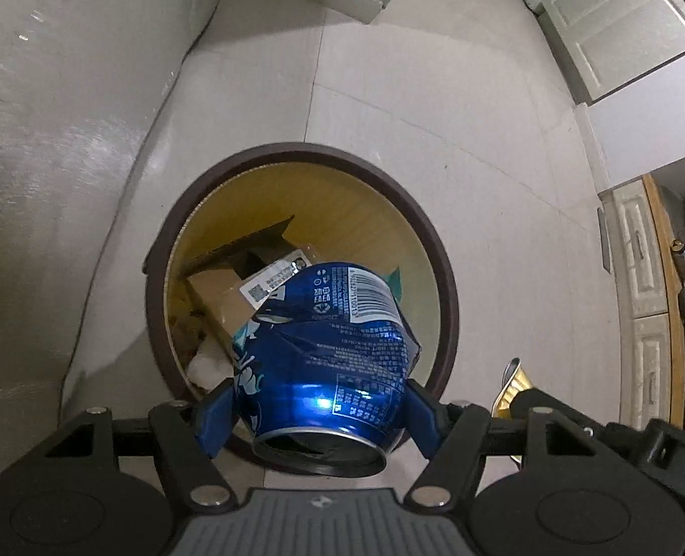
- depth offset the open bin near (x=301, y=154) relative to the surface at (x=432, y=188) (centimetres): -44.8
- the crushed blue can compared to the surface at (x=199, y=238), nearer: crushed blue can
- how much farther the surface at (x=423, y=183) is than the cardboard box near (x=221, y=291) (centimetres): 40.1
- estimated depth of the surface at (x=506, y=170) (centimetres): 88.6
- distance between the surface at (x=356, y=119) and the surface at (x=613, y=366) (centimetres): 111.4
